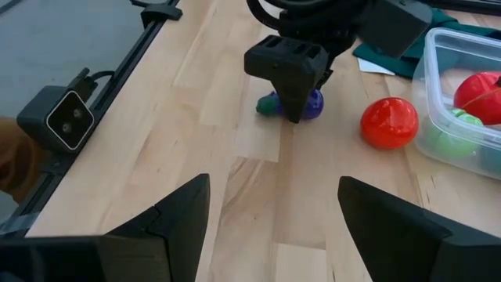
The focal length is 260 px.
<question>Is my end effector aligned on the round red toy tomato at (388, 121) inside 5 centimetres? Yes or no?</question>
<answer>no</answer>
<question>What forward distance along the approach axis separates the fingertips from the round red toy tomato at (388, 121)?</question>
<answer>14.9 centimetres more.</answer>
